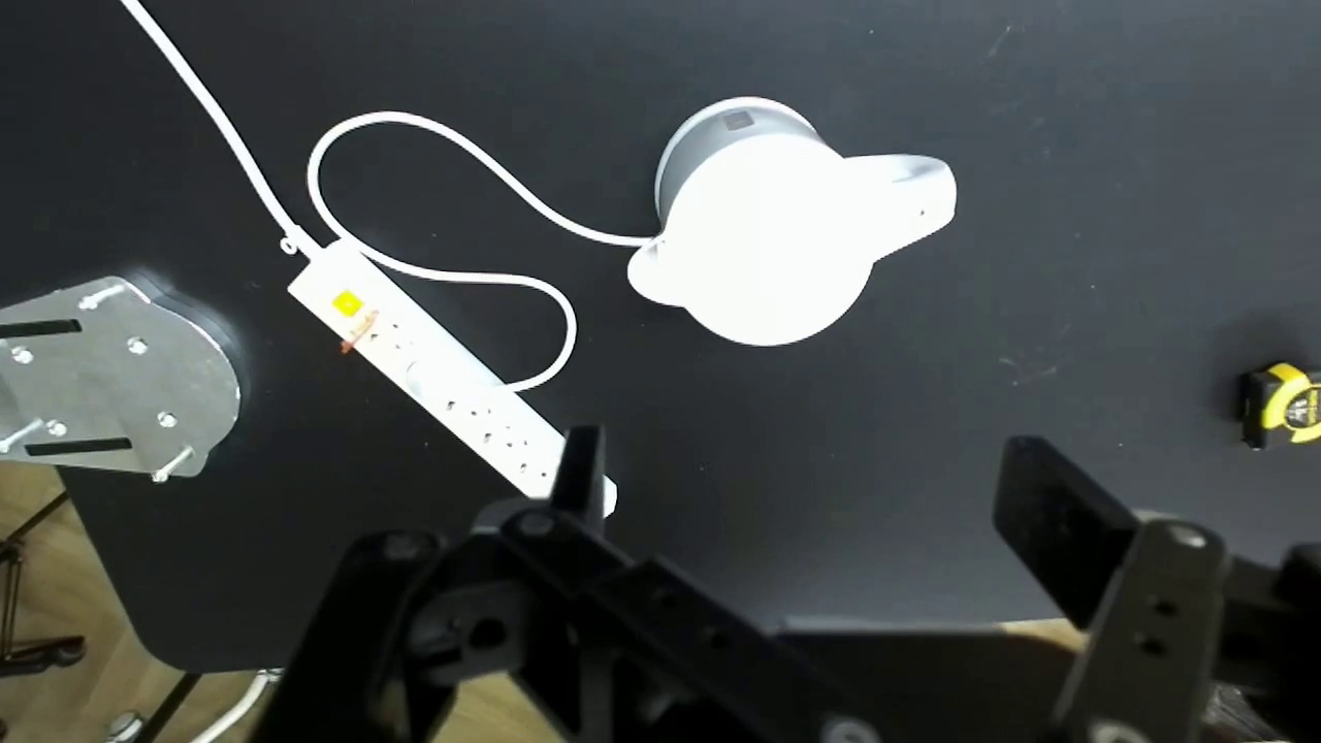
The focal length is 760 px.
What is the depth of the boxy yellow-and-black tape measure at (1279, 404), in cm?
62.8
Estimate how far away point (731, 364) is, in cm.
65.4
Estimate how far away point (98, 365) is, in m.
0.641
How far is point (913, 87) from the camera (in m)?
0.560
